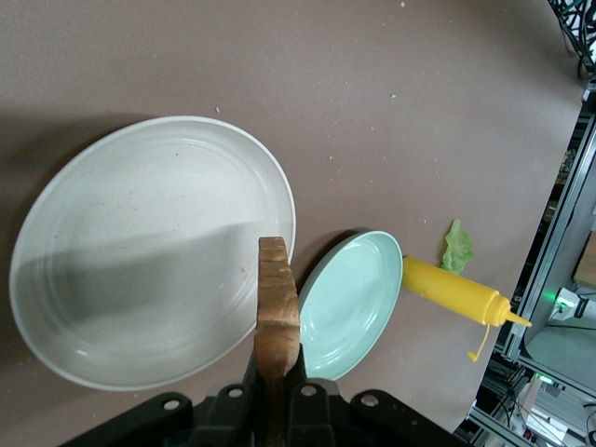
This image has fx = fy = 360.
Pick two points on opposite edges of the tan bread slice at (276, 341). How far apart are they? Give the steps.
Real size ≈ 1.6 cm
Edges: (255, 340), (299, 343)
Size in pixels = √((299 − 255)² + (343 − 340)²) = 44 px
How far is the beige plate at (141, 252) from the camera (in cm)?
23.2
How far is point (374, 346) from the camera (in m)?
0.574
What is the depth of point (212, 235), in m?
0.278
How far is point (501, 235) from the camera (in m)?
0.891
